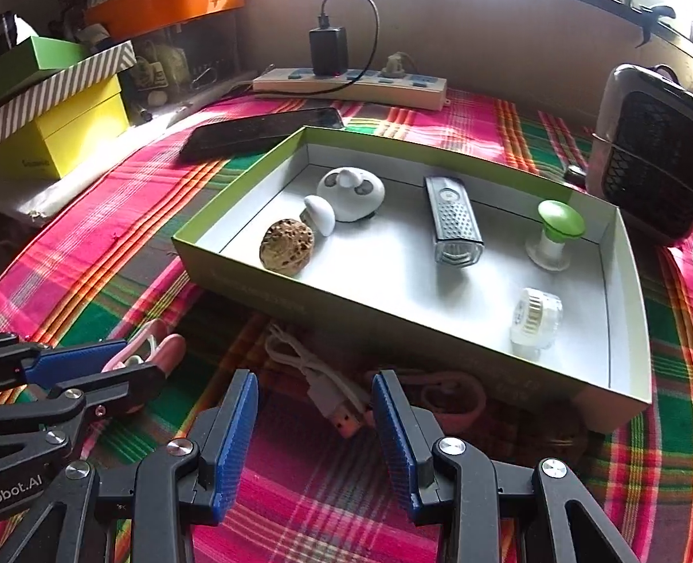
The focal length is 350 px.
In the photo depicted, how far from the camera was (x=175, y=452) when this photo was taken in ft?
0.228

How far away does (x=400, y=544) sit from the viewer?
10.3 cm

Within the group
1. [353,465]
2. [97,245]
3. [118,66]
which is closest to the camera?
[353,465]

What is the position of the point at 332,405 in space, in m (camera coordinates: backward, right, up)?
(-0.133, -0.005, -0.049)

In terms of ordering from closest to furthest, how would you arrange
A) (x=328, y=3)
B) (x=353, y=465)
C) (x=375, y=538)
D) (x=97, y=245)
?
(x=375, y=538) → (x=353, y=465) → (x=97, y=245) → (x=328, y=3)

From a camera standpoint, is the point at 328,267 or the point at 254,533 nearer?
the point at 254,533

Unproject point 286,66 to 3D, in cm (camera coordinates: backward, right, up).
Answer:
(-54.9, -9.9, 39.2)

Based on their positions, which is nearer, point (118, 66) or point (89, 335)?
point (89, 335)

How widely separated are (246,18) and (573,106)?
57.5cm

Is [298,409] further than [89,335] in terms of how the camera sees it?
No

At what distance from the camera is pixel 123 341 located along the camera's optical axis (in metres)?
0.149

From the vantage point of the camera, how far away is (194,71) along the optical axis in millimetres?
462

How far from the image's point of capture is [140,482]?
0.187 ft

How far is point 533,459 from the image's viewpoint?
12.2cm

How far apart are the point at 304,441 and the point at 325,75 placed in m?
0.433

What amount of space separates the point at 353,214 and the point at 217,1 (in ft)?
1.566

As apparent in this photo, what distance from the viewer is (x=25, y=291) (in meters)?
0.191

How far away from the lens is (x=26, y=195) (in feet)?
1.006

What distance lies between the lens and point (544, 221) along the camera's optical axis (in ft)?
0.587

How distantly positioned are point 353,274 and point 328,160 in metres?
0.117

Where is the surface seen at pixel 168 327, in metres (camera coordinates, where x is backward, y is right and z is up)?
(-0.170, -0.095, -0.024)

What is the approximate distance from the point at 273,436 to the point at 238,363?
40mm

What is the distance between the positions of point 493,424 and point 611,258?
0.140 metres
